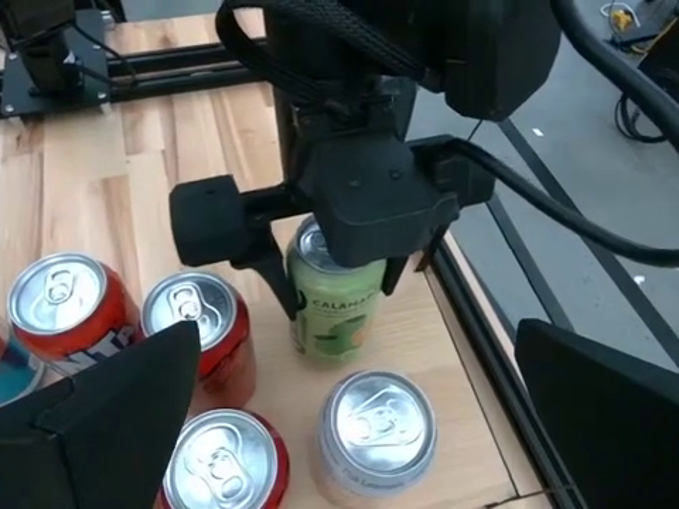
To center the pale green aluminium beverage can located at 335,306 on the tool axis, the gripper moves 0.1 centimeters left and 7.7 centimeters down.
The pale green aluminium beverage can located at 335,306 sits 18.7 centimeters from the gripper's fingertips.
